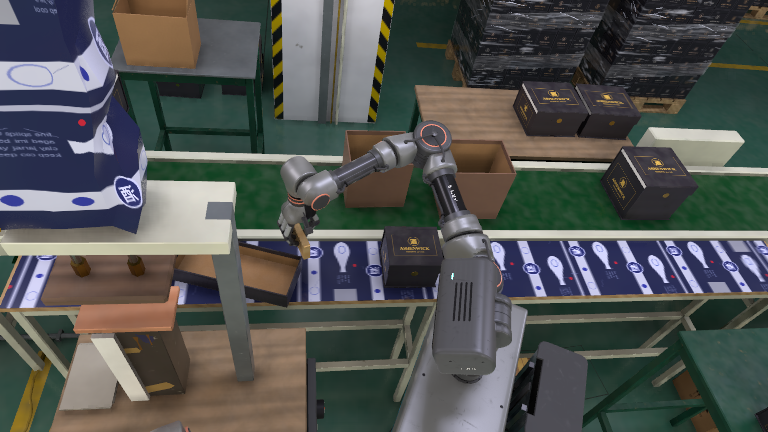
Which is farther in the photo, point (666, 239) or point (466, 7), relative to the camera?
point (466, 7)

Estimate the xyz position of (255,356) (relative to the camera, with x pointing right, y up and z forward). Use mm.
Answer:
(-333, -364, 1301)

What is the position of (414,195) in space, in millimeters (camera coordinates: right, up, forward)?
(107, 72, 1757)

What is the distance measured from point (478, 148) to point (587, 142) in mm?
678

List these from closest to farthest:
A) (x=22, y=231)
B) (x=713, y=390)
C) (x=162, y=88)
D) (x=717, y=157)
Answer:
(x=22, y=231), (x=713, y=390), (x=717, y=157), (x=162, y=88)

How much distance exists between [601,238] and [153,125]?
8.550 feet

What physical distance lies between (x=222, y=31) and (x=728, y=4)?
10.442ft

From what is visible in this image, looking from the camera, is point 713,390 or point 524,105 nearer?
point 713,390

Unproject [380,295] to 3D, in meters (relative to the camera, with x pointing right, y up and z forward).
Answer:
(-0.010, -0.233, 1.472)

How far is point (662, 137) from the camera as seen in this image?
6.338ft

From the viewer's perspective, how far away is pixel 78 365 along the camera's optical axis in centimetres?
121.4

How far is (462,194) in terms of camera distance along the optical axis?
63.59 inches

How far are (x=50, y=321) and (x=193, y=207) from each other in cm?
185.8

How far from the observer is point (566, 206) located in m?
1.83

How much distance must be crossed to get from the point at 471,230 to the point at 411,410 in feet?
1.50

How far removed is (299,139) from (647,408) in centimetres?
232.2

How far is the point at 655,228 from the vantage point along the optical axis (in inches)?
71.49

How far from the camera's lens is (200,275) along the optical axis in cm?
136.6

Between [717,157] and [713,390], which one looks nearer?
[713,390]

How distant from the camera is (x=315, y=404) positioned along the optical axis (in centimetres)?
127.1

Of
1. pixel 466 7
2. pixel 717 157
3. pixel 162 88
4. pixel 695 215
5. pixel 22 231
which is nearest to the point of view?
pixel 22 231

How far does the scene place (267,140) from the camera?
10.196 ft

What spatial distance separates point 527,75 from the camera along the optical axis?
3525 millimetres
